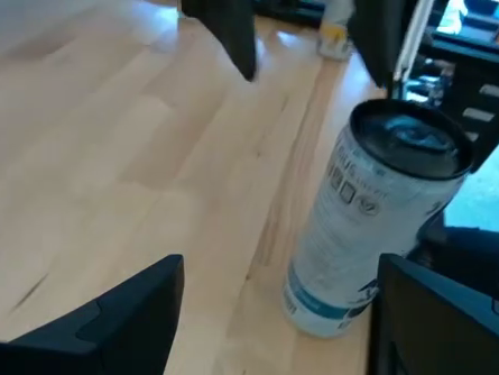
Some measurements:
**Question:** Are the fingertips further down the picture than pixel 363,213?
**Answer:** Yes.

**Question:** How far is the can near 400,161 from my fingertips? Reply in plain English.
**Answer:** approx 3.4 inches

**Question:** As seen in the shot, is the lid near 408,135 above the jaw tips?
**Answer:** Yes.

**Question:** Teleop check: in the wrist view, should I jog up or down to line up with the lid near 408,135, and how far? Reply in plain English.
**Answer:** Looks like 1.1 inches up.

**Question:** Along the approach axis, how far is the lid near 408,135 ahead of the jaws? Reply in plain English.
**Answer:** Looks like 2.9 inches.

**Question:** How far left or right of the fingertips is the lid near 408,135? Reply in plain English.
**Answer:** Around 2.6 inches right.

